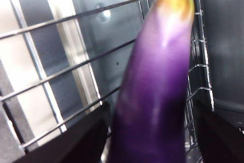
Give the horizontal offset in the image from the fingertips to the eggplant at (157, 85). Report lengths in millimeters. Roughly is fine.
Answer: 2mm right
